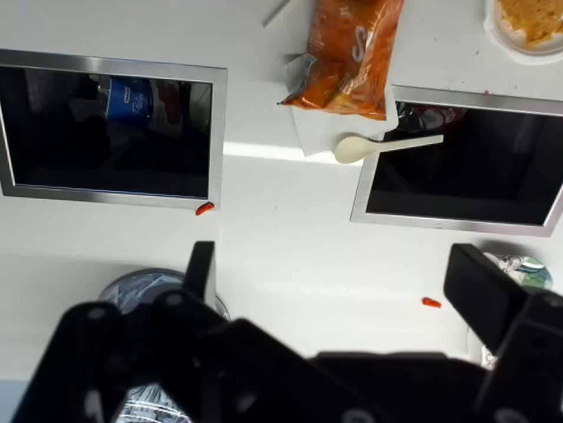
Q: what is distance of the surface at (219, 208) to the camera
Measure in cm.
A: 58.2
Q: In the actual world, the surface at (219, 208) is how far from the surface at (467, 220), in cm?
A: 33.9
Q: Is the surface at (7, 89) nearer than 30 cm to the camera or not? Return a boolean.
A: False
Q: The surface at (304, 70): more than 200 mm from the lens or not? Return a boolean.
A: True
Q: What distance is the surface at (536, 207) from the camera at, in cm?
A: 61.3
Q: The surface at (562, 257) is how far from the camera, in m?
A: 0.652
